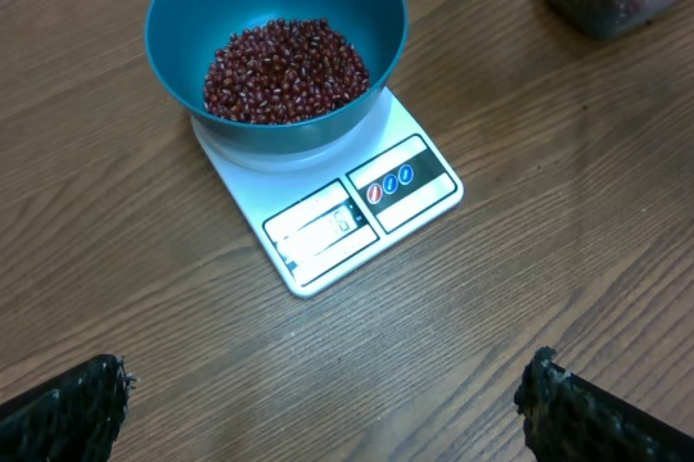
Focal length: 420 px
Quick one: lateral offset from the jaws to the blue bowl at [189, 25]?
[A] left: 10 cm
[B] right: 10 cm
[A]
aligned with the scale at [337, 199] within 3 cm?
[A] Yes
[B] No
[B]
Say the depth of the scale.
[A] 17 cm
[B] 31 cm
[B]
40 cm forward along the gripper axis — would that still leave it short of the blue bowl?
[A] No
[B] Yes
[A]
